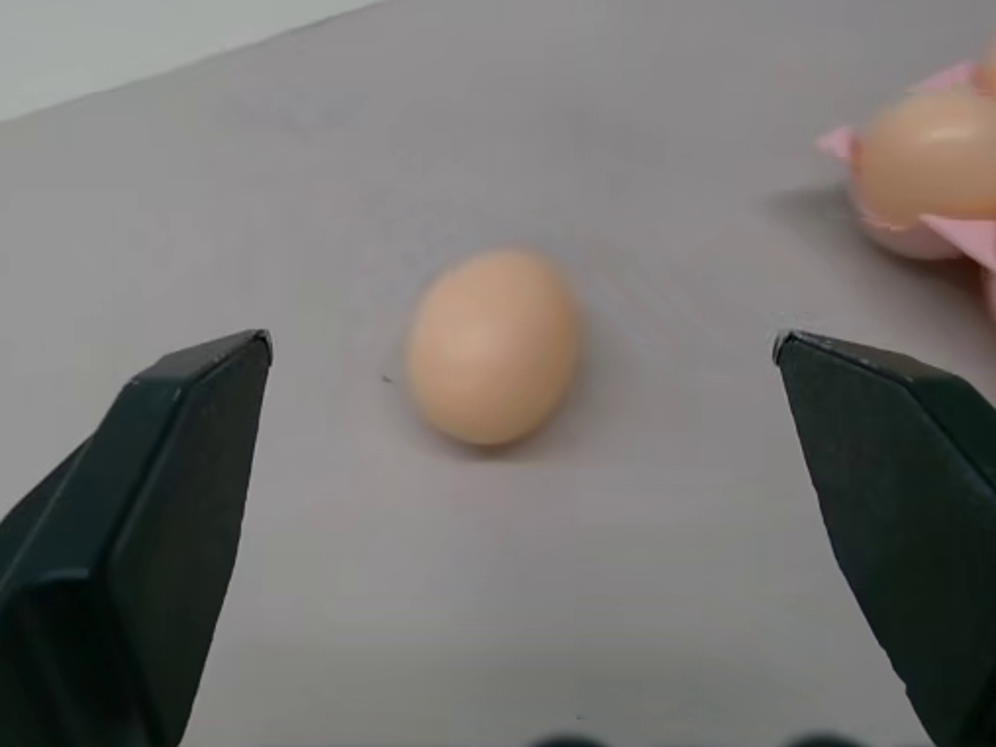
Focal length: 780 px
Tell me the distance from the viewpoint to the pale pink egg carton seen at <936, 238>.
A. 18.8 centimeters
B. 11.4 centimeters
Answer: A
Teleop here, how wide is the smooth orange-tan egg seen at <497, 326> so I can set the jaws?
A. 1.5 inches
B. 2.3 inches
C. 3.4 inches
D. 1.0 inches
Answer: A
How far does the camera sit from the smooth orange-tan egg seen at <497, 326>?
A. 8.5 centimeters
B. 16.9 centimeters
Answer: B
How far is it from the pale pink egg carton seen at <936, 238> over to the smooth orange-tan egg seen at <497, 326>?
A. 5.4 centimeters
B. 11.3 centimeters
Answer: B
